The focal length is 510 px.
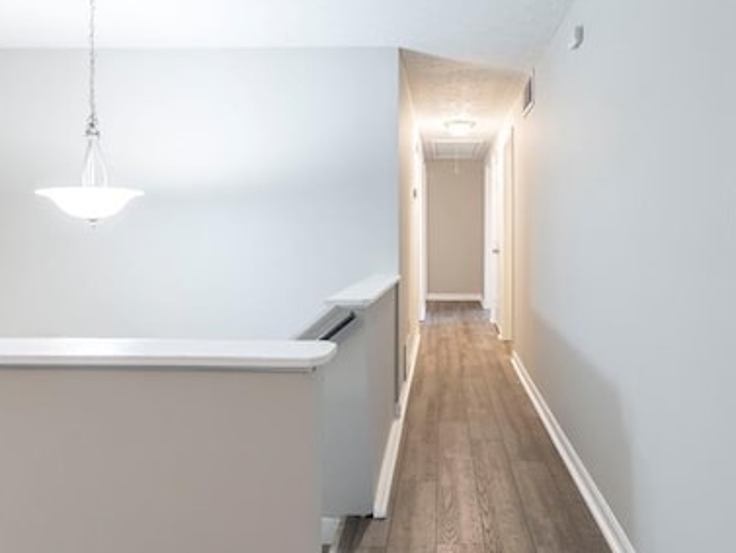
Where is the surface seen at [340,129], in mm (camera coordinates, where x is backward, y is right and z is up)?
(-3325, -166, 968)

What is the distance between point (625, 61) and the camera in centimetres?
169

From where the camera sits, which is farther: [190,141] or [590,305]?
[190,141]

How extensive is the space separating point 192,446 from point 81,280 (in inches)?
111

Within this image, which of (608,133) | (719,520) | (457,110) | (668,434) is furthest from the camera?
(457,110)

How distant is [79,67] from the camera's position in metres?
3.53

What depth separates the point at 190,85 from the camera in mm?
3445

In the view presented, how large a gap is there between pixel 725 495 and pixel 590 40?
1.82 meters

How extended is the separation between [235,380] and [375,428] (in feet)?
3.93

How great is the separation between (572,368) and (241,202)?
2.29 meters

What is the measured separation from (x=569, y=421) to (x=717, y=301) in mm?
1617

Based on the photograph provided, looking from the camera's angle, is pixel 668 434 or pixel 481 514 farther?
pixel 481 514

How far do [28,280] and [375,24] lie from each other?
2845 mm

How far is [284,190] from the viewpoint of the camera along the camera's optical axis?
3.41m

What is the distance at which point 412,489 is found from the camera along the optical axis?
7.94 ft

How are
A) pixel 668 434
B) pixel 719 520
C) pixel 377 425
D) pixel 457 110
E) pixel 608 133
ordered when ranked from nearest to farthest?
pixel 719 520, pixel 668 434, pixel 608 133, pixel 377 425, pixel 457 110

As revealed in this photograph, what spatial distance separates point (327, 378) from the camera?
223 centimetres

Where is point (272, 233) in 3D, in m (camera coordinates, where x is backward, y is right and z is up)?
(-3.45, -0.61, 0.30)

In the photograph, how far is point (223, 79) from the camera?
3.41m

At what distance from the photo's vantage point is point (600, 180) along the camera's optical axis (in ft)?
6.52

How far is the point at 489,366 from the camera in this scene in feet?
14.7

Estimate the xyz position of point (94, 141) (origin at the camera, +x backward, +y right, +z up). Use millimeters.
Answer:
(-3501, -1757, 895)
